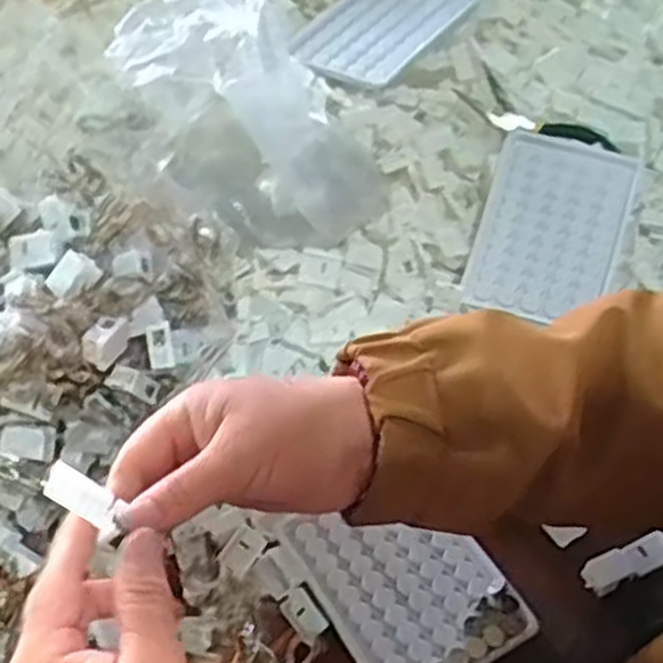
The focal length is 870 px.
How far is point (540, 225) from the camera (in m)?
0.594
